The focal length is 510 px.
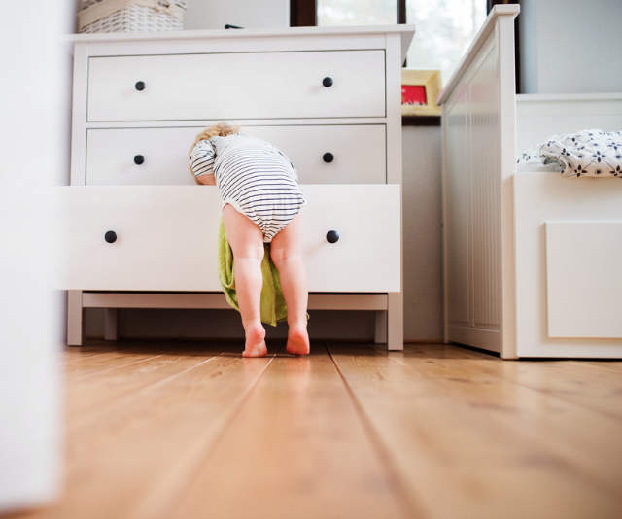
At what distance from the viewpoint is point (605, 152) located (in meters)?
1.10

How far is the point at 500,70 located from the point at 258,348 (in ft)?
2.79

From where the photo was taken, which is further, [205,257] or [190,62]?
[190,62]

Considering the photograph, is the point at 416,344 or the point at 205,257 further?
the point at 416,344

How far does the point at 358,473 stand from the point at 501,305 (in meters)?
0.93

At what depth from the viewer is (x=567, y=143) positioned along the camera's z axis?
3.77 feet

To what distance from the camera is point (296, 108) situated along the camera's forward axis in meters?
1.48

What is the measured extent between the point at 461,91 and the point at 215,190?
0.88 m

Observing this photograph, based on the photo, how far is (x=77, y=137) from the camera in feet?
4.95

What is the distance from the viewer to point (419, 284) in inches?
72.5

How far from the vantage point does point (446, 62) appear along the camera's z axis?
2.05m

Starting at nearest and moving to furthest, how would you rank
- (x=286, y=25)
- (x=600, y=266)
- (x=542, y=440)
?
1. (x=542, y=440)
2. (x=600, y=266)
3. (x=286, y=25)

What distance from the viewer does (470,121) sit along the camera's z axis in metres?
1.48

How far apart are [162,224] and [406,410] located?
2.85 feet

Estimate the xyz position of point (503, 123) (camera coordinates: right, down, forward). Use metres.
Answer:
(0.45, -0.32, 1.18)

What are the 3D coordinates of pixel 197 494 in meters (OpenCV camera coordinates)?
(-0.06, 0.13, 0.28)

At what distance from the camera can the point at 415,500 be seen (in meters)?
0.28

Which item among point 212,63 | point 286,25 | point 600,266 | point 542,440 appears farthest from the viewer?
point 286,25

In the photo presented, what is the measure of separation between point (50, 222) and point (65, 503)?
145 mm

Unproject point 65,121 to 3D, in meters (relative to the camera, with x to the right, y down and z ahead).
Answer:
(-0.82, -0.46, 1.68)

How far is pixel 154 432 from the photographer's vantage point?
42cm

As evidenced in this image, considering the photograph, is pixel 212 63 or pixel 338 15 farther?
pixel 338 15

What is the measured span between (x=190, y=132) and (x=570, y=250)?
1.06 m
